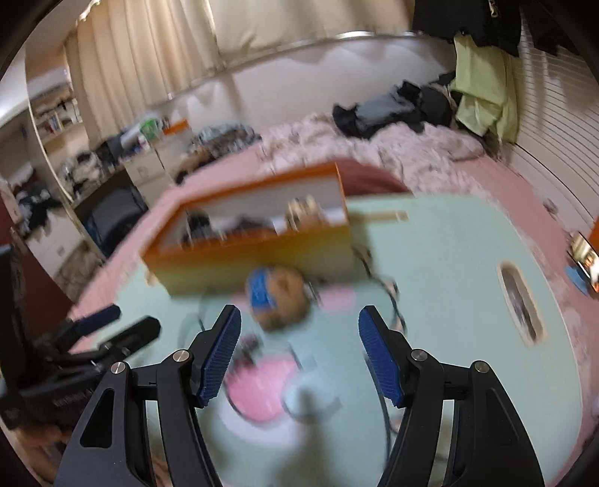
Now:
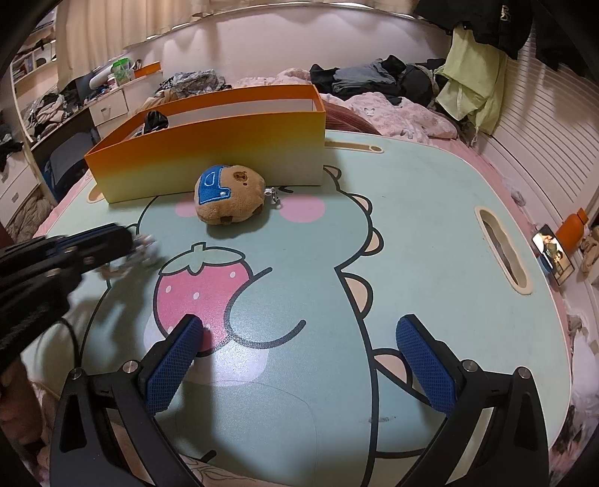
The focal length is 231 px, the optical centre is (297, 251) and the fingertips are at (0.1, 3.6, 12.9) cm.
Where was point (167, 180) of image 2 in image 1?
[219, 277]
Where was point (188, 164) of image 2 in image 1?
[236, 266]
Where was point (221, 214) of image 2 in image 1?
[272, 320]
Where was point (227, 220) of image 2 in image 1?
[277, 322]
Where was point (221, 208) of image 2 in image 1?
[272, 317]
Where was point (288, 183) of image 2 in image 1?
[323, 272]
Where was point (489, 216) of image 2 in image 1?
[511, 268]
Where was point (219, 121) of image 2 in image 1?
[260, 242]
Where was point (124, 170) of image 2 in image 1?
[179, 270]
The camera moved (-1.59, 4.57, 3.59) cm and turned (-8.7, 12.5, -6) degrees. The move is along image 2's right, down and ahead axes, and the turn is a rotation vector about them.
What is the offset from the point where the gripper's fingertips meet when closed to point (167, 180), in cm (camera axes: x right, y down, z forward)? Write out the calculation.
In image 1: (219, 277)
Lens distortion: too large to triangulate
Depth by eye ≈ 17.7 cm
Right of the camera ≈ -11.8 cm
Down from the camera ≈ -6.4 cm
From the fingertips = (right, down, depth) − fingertips = (-11.8, -6.4, 17.7) − (0.1, 3.6, 12.9) = (-11.9, -10.0, 4.8) cm
Would the fingertips close on that exact spot? no
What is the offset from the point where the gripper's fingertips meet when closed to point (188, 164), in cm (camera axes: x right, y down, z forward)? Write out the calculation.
In image 1: (236, 266)
Lens distortion: too large to triangulate
Depth by eye ≈ 16.5 cm
Right of the camera ≈ -9.0 cm
Down from the camera ≈ -7.2 cm
From the fingertips = (right, down, depth) − fingertips = (-9.0, -7.2, 16.5) − (0.1, 3.6, 12.9) = (-9.1, -10.8, 3.6) cm
Would the fingertips close on that exact spot? no
